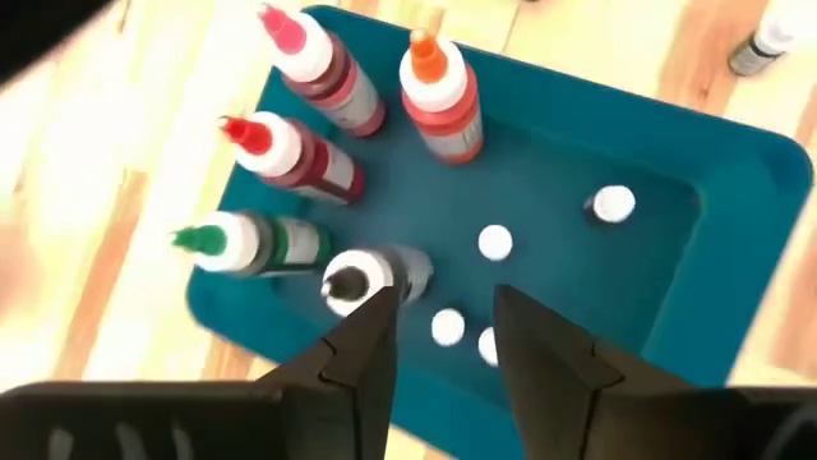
For the white cap at x=449, y=321, is its width over 3 cm?
=> No
